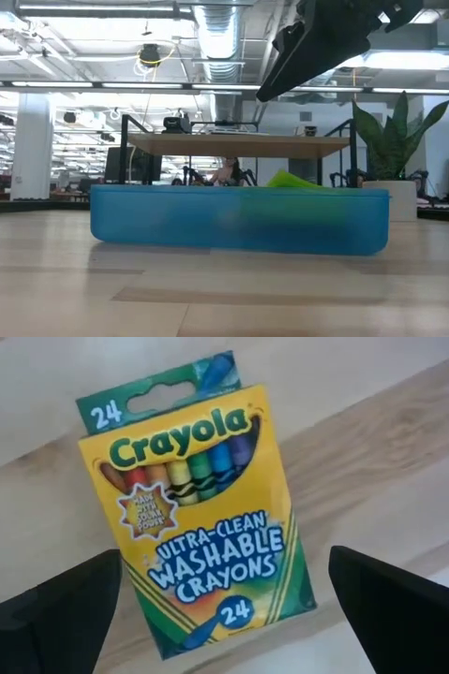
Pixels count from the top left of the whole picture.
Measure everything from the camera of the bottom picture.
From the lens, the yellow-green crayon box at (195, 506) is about 4 in away.
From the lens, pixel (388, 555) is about 7 in away.
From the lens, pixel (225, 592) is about 5 in away.
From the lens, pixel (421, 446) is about 7 in away.
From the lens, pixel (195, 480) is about 4 in away.
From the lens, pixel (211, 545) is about 5 in away.
